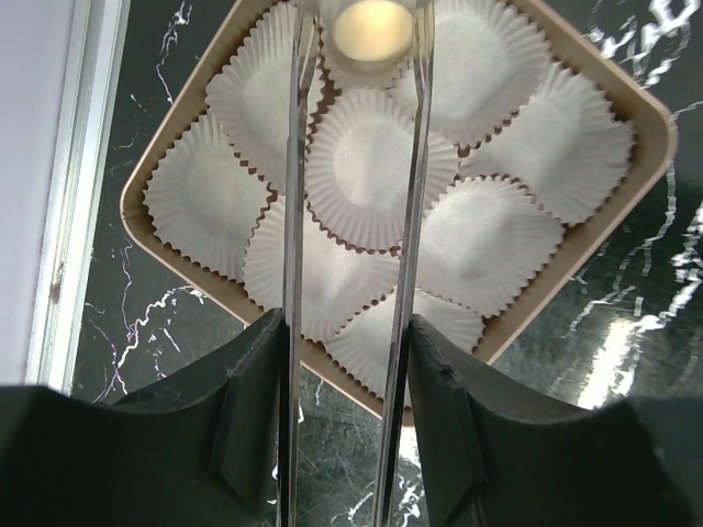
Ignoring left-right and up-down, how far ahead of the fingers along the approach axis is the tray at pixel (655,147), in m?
About 0.076 m
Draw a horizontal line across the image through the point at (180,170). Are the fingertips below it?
Yes
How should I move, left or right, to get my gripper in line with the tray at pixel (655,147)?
Right
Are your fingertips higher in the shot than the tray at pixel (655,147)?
No
